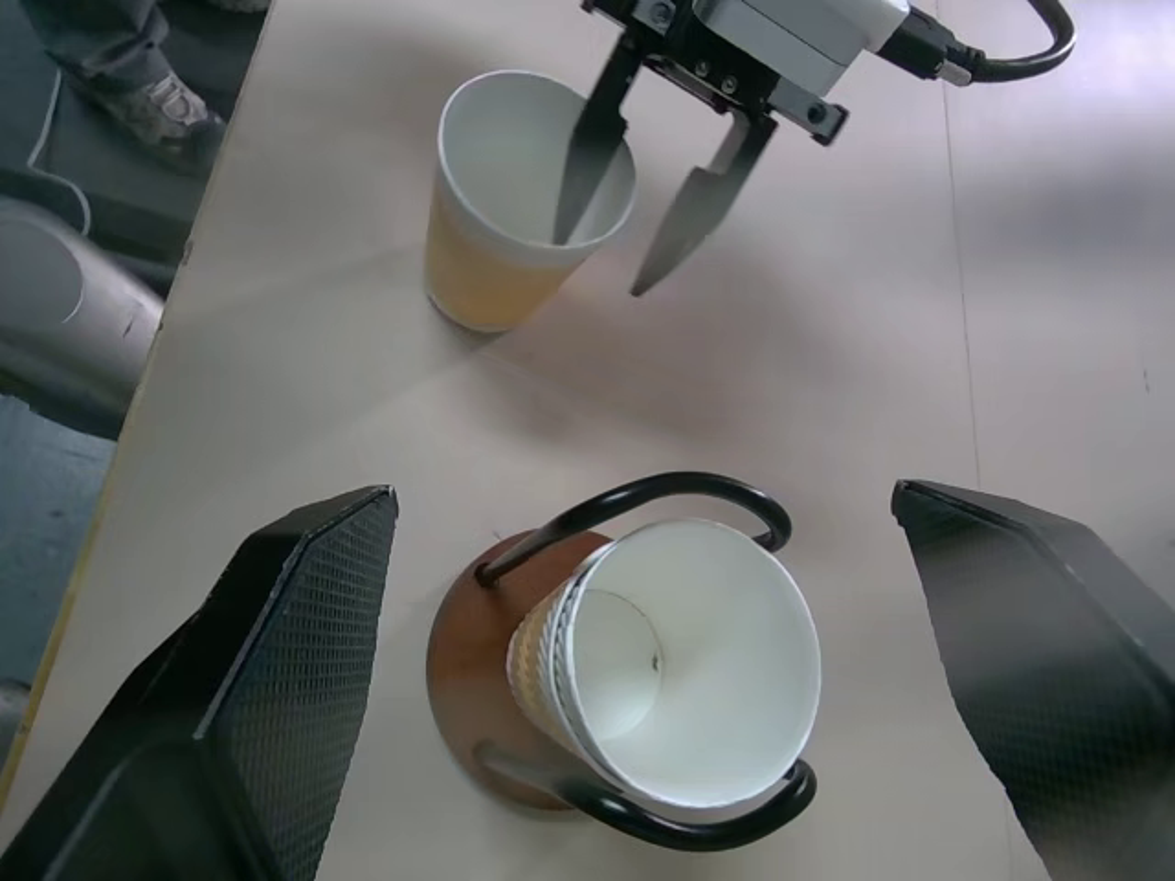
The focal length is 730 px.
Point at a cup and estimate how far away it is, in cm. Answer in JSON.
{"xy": [496, 265], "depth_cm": 25.2}
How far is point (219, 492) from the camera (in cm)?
26.3
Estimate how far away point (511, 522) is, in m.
0.295
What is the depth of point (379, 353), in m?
0.297
